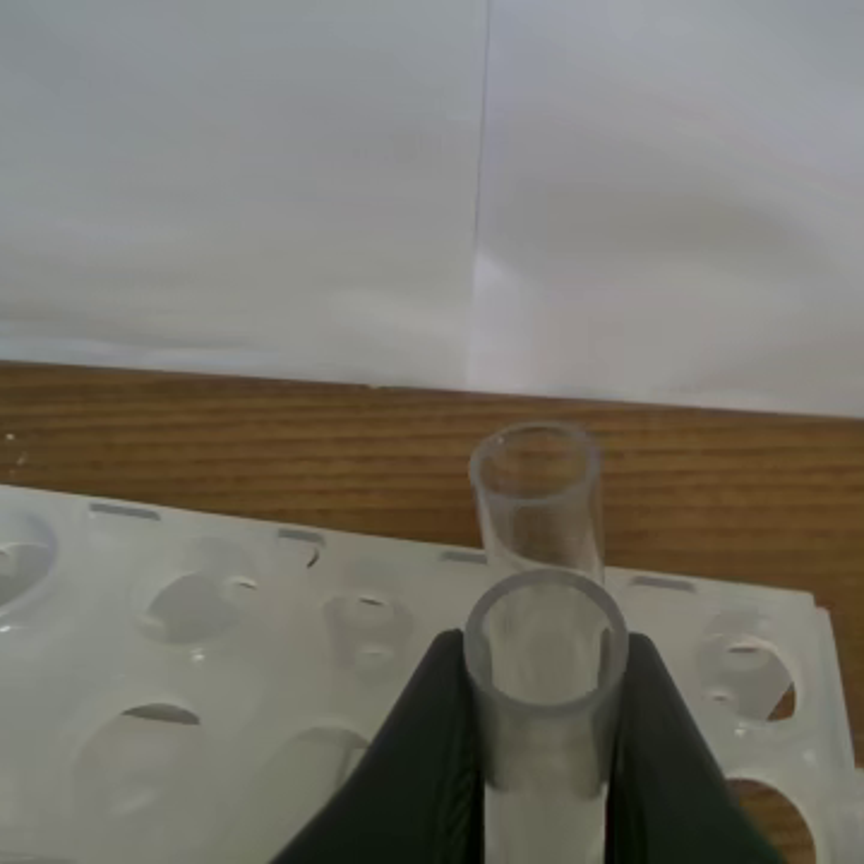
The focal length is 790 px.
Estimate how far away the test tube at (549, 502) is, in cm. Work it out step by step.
Physical size: about 4.1 cm
Opposite edges: (478, 502), (598, 502)
Size in the image = 598 - 478 = 120 px
Depth = focal length * physical size / size in the image = 790 * 4.1 / 120 = 27.0 cm
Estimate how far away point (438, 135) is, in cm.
23.4
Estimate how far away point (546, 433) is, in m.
0.290
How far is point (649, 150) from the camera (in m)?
0.238
